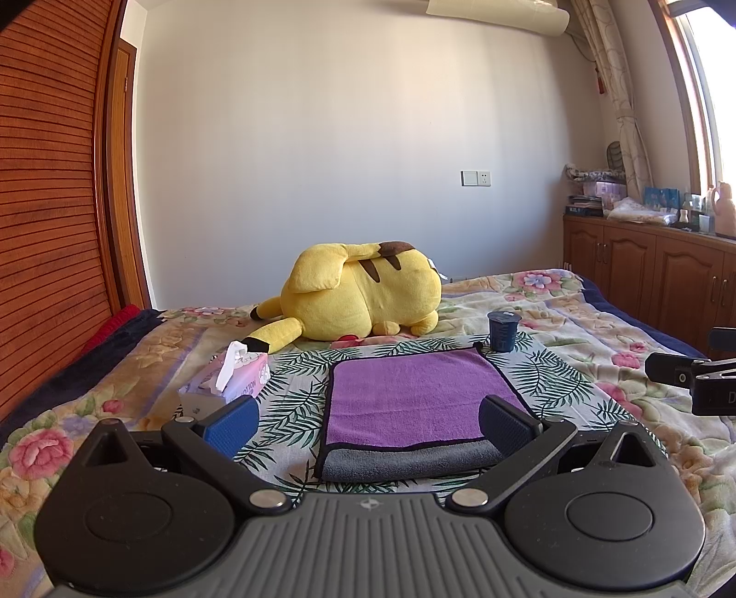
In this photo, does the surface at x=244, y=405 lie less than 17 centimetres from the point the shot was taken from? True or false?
True.
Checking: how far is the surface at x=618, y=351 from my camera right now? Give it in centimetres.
60.9
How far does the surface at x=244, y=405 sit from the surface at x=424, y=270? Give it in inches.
27.9
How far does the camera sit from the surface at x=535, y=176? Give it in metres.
1.699
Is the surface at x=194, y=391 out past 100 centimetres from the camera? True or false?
False.
